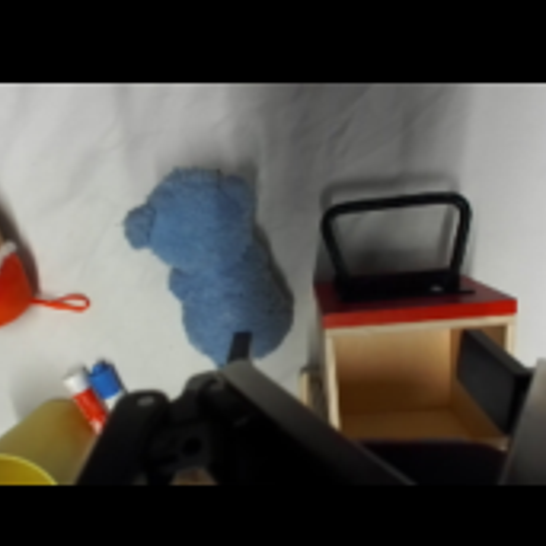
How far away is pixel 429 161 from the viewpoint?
0.287 metres

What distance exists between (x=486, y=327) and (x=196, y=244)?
0.638 feet

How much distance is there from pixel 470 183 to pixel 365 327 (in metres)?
0.148

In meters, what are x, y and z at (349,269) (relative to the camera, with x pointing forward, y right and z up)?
(0.310, 0.062, 0.002)

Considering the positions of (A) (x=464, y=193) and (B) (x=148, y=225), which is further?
(A) (x=464, y=193)

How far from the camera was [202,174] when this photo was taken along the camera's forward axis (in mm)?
240

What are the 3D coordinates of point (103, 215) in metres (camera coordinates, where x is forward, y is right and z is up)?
(0.302, -0.130, 0.044)

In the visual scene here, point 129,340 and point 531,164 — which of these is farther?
point 129,340

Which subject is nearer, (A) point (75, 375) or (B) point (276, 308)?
(B) point (276, 308)

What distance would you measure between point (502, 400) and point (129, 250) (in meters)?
0.273

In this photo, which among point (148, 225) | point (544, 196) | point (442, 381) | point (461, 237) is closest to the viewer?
point (148, 225)

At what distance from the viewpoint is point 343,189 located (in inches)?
11.55

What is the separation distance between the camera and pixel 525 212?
0.295m

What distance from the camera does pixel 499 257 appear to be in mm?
305

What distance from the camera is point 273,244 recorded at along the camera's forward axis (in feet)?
1.003

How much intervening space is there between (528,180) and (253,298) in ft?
0.732

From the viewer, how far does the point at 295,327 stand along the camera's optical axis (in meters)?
0.325

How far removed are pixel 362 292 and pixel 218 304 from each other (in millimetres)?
99

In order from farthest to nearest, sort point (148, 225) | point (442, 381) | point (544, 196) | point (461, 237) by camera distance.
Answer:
point (442, 381) > point (544, 196) > point (461, 237) > point (148, 225)

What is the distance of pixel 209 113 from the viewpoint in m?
0.281

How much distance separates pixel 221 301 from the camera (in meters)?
0.267

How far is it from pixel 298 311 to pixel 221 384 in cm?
21.8

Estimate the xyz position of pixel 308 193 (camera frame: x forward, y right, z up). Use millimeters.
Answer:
(294, 27, 60)
